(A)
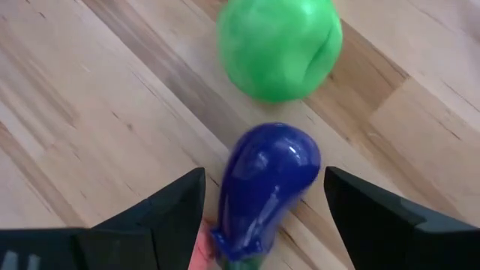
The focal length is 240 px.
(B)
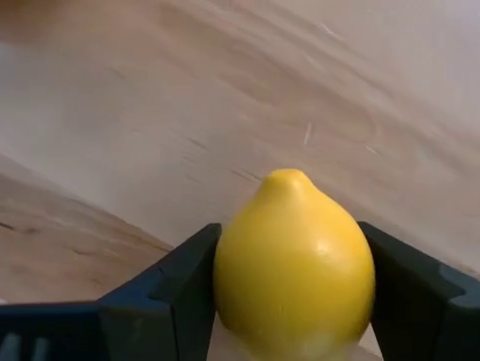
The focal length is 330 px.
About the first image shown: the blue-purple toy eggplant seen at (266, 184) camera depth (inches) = 3.5
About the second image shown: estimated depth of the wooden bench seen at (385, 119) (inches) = 4.3
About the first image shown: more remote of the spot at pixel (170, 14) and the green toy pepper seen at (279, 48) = spot at pixel (170, 14)
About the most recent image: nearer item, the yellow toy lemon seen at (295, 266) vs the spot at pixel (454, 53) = yellow toy lemon seen at (295, 266)
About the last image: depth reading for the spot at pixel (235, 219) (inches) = 3.3
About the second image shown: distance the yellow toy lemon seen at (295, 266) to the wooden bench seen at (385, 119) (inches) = 2.6
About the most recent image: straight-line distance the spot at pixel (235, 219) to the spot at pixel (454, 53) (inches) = 3.7
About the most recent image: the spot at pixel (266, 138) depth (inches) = 4.3
